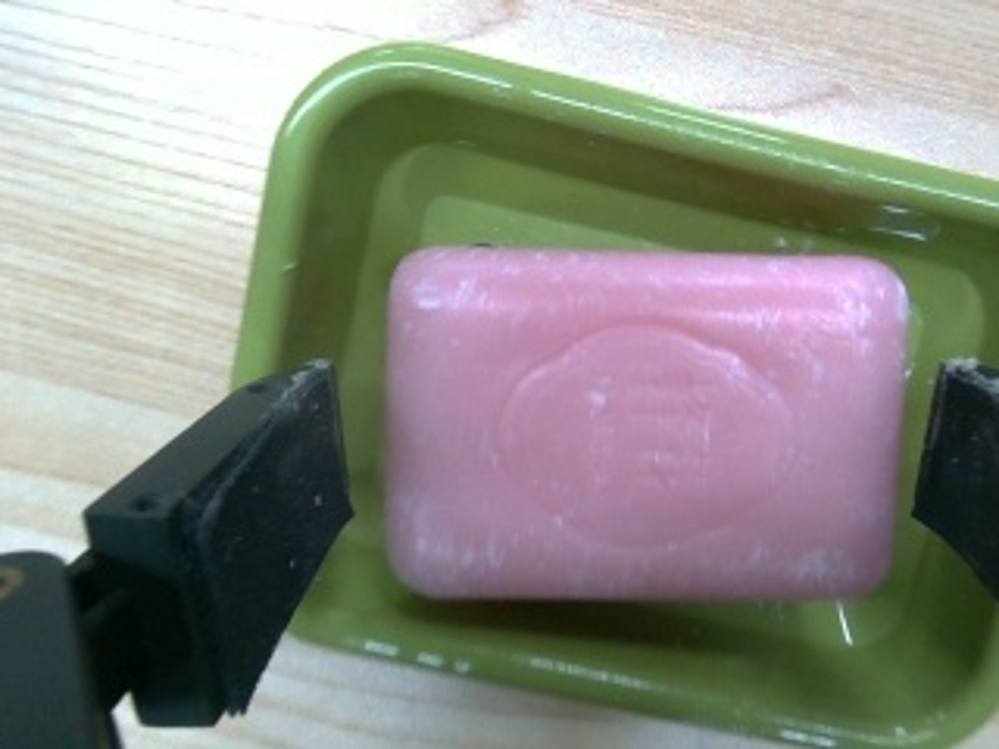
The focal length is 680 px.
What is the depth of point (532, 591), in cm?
9.5
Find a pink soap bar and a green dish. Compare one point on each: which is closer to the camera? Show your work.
Pink soap bar: at (644, 404), depth ≈ 8.3 cm
Green dish: at (447, 148), depth ≈ 11.4 cm
Compare the depths: 8.3 < 11.4
Closer to the camera: pink soap bar
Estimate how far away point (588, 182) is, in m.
0.117
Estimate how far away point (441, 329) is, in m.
0.082
